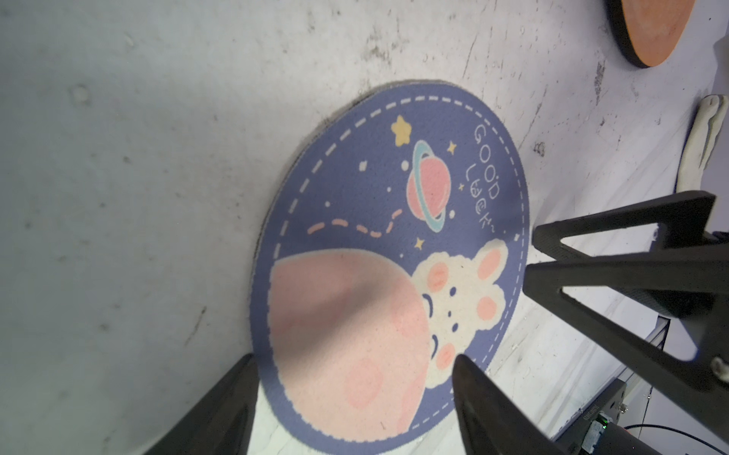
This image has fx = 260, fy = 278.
end-effector offset to the bear-printed coaster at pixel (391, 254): right: 1 centimeter, up: 2 centimeters, forward: 3 centimeters
